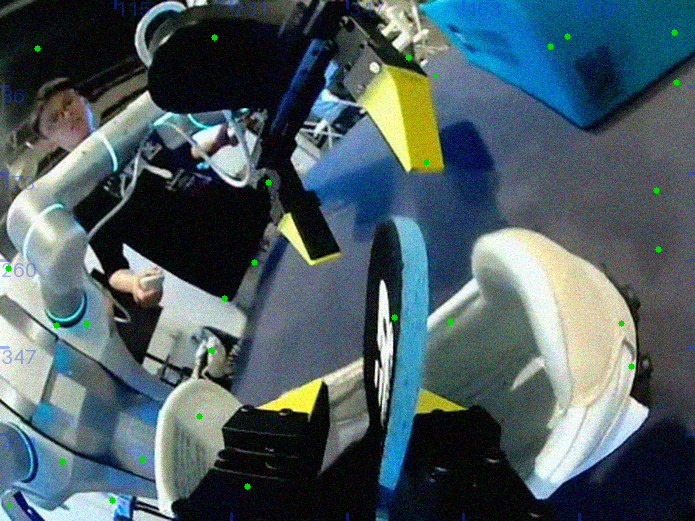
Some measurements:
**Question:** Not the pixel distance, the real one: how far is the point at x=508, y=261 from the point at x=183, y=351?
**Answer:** approx 3.06 m

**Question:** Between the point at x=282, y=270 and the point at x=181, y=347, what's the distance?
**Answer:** Around 2.57 m, point to point.

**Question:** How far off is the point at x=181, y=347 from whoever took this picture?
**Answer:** Depth: 2.49 m.

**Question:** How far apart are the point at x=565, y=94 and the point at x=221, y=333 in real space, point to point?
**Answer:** Just about 2.26 m.

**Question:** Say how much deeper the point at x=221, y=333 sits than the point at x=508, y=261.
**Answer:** Estimated 1.95 m.

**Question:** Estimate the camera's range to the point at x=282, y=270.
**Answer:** Somewhere near 0.58 m.

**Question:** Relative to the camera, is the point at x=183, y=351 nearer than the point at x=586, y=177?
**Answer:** nope

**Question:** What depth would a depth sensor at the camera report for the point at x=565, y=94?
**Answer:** That's 0.17 m.

